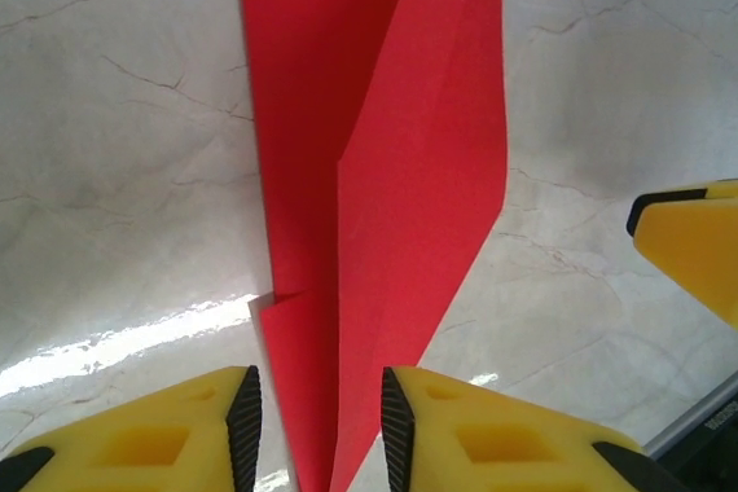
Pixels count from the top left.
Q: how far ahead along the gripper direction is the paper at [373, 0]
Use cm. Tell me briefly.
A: Estimated 8.0 centimetres.
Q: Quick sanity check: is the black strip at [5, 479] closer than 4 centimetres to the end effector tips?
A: no
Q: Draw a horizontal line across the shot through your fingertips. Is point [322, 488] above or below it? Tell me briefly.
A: In the shot, point [322, 488] is below the fingertips.
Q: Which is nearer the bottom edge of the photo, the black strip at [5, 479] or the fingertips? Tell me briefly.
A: The black strip at [5, 479] is closer to the bottom edge than the fingertips.
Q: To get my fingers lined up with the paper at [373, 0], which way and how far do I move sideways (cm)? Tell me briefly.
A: Close to 1.5 centimetres right.
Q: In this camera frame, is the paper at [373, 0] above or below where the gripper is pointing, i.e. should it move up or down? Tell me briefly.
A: Needs to go up.
